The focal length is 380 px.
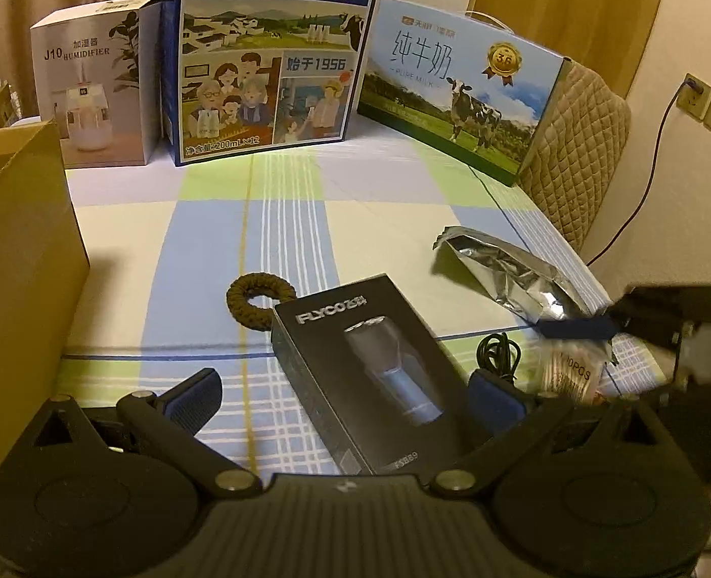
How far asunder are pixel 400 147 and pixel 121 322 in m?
0.42

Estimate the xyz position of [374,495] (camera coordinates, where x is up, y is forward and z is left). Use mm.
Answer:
(-35, 58, -3)

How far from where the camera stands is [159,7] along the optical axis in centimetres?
26.6

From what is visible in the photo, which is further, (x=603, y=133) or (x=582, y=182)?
(x=582, y=182)

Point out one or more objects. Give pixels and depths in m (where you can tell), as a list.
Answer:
- crumpled silver bag (503, 274): 0.295 m
- checked cloth (235, 243): 0.303 m
- clear pack (571, 372)
- dark coil (498, 355): 0.267 m
- brown carton (7, 243)

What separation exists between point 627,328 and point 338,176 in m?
0.33

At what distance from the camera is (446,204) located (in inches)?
16.34

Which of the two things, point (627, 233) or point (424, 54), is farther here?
point (627, 233)

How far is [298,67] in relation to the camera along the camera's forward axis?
36.3 centimetres

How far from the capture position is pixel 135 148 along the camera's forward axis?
13.42 inches

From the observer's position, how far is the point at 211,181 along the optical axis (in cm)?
36.0

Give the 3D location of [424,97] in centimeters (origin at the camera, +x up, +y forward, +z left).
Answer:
(27.3, 48.6, -10.0)

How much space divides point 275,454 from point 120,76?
367 mm

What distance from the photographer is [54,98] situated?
26.4cm

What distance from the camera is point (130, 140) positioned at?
1.091 ft

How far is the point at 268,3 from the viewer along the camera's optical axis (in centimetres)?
28.8

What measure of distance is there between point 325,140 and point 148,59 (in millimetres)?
247

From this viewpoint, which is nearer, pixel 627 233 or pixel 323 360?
pixel 323 360
